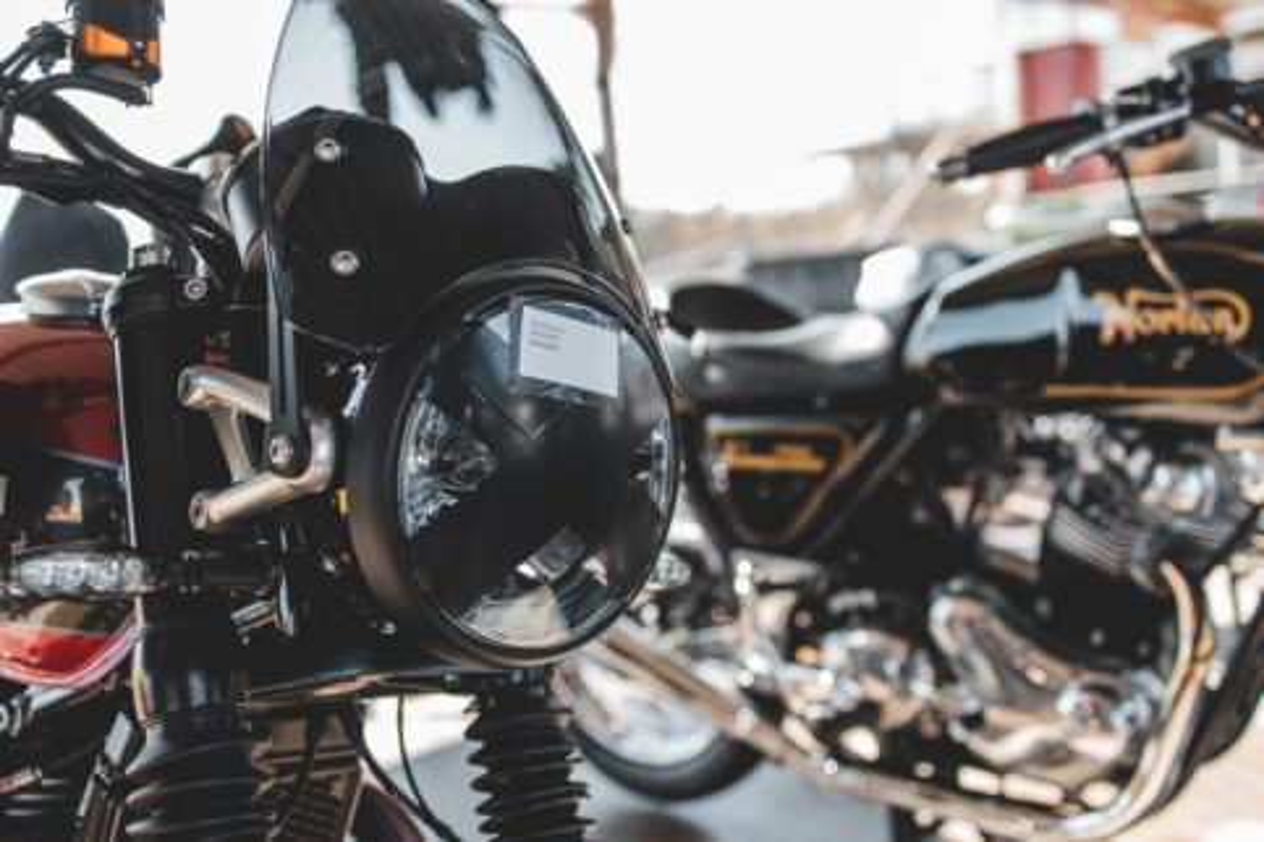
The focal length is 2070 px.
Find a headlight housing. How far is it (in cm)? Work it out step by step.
Position in the image: (516, 466)
Edge pixels: (469, 660), (558, 268)
Apparent span = sqrt((558 - 469)^2 + (660 - 268)^2) = 402 px
Physical span: about 19.0 cm
Distance from the camera = focal length * physical span / apparent span = 2070 * 19.0 / 402 = 97.8 cm
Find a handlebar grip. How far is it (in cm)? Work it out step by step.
Position in the image: (1016, 147)
Edge pixels: (935, 173), (1100, 121)
Apparent span = sqrt((1100 - 935)^2 + (173 - 121)^2) = 173 px
Physical span: about 12.5 cm
Distance from the camera = focal length * physical span / apparent span = 2070 * 12.5 / 173 = 149.6 cm
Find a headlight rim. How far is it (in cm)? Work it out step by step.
Position in the image: (393, 419)
Edge pixels: (414, 634), (524, 262)
Apparent span = sqrt((524 - 414)^2 + (634 - 262)^2) = 388 px
Physical span: about 18.0 cm
Distance from the camera = focal length * physical span / apparent span = 2070 * 18.0 / 388 = 96.0 cm
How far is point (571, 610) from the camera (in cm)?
100.2
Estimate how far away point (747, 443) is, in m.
1.78
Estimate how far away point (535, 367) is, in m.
0.98
